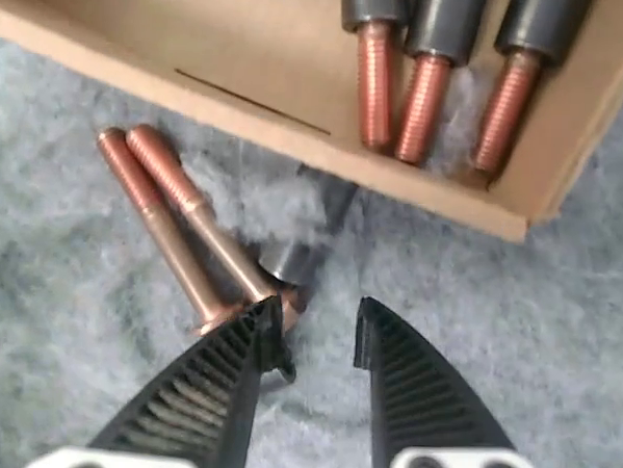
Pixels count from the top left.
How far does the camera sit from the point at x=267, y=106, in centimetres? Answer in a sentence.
Relative to the camera, the point at x=267, y=106 sits at a depth of 14.8 cm.
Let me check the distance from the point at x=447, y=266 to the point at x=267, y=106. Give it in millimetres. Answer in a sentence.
The real-world distance between the point at x=447, y=266 and the point at x=267, y=106 is approximately 76 mm.
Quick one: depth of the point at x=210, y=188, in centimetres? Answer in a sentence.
Looking through the camera, the point at x=210, y=188 is about 15.4 cm away.
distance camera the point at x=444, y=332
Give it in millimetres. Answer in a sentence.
The point at x=444, y=332 is at a depth of 152 mm.
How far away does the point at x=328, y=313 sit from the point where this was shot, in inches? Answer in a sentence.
Looking through the camera, the point at x=328, y=313 is about 6.1 in away.
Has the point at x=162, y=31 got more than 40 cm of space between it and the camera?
No.
